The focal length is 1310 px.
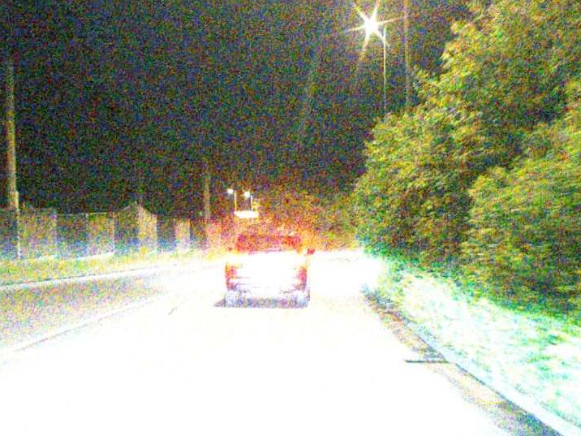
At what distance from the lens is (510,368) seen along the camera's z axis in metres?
12.6

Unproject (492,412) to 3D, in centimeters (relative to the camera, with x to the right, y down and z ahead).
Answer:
(182, 166, 1183)

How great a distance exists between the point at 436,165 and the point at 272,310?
634 cm

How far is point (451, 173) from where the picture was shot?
2196 centimetres

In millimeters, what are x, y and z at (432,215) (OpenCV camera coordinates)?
(2624, -41, 24429)

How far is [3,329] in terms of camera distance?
2195 centimetres

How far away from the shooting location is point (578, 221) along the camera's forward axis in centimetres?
1119

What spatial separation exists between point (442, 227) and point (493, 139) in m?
2.42

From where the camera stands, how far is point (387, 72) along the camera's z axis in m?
64.9

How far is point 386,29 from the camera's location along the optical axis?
65.0 m

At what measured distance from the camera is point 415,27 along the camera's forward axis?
30.1m

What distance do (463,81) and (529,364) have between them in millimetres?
9388

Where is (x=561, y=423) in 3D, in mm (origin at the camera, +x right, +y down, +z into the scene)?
(2174, 1574, 10584)

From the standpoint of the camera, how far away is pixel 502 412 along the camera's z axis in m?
11.9

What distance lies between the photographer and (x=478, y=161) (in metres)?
19.1
